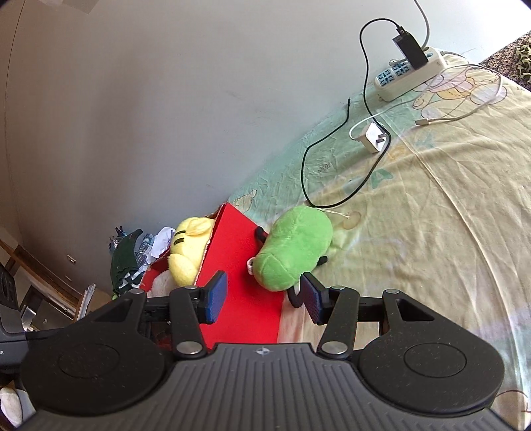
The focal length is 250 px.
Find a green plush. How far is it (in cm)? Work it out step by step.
Pixel: (299, 237)
Endpoints: (268, 235), (317, 263)
Apparent span = √((317 − 268)² + (263 − 235)²) = 56 px
Actual span ≈ 6.5 cm
Distance from the camera = focal length × actual span ÷ apparent span = 250 × 6.5 ÷ 56 = 29.0 cm
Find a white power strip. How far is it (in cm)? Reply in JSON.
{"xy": [401, 78], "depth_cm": 35.9}
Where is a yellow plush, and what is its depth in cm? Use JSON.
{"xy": [190, 238], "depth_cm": 27.6}
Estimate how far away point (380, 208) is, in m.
0.28
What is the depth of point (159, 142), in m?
0.71
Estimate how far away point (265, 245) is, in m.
0.28
